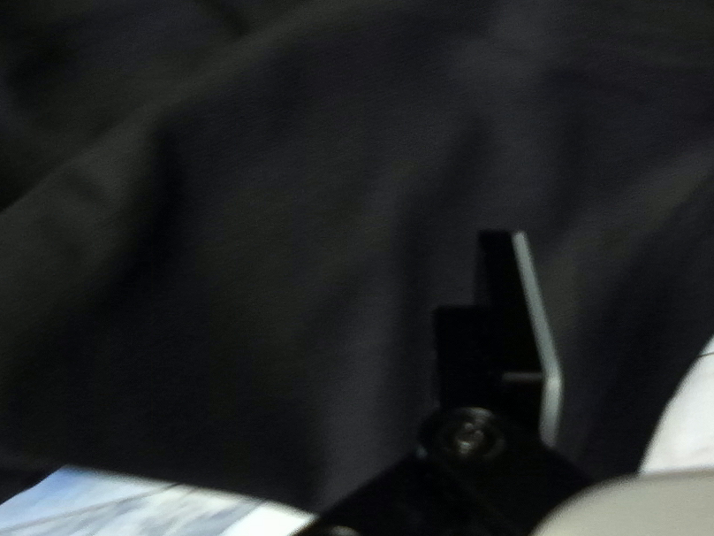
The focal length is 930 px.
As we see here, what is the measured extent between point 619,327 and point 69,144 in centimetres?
14.6

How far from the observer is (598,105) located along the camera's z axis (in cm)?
22.8

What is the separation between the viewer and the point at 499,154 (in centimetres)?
23.2

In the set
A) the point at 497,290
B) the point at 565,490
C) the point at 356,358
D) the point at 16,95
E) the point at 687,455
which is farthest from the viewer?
the point at 687,455

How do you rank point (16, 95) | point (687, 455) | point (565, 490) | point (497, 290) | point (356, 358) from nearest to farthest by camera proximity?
point (565, 490) < point (497, 290) < point (16, 95) < point (356, 358) < point (687, 455)

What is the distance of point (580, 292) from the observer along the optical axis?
242 millimetres

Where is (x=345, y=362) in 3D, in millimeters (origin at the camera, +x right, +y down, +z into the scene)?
(-3, 25, 245)

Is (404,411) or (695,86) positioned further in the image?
(404,411)

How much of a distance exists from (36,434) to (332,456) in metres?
0.078

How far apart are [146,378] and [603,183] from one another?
0.124 metres

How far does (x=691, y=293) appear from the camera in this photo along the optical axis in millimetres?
246

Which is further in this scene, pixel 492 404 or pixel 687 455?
pixel 687 455

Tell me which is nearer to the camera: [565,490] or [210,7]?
[565,490]

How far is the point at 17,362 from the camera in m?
0.209

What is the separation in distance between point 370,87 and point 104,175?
0.213 ft

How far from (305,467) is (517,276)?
13.7 cm

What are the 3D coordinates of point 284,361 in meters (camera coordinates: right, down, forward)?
(-0.019, 0.024, 0.241)

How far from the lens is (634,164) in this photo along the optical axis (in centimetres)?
23.5

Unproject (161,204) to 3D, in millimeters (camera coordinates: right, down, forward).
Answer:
(-45, -15, 216)

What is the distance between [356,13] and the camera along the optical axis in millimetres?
215

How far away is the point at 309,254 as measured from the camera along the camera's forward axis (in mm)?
236

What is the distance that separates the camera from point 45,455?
0.217m
